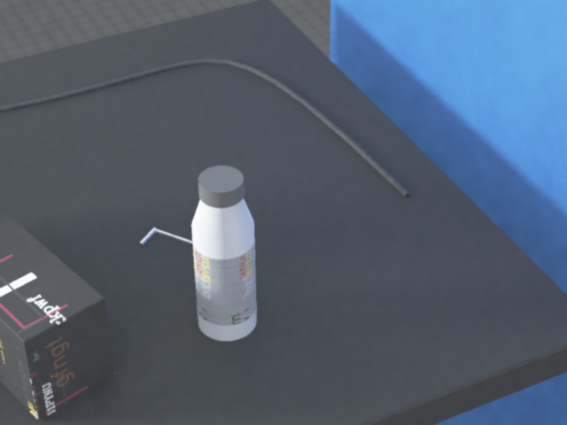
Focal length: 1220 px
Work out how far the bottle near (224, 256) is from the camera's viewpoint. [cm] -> 82.0
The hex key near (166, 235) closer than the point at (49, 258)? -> no
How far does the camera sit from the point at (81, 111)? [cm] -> 110.3
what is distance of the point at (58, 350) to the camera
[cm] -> 78.9
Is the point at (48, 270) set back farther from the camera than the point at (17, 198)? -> no
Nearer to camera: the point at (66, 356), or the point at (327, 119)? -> point at (66, 356)
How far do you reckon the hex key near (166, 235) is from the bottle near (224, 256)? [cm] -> 15.0
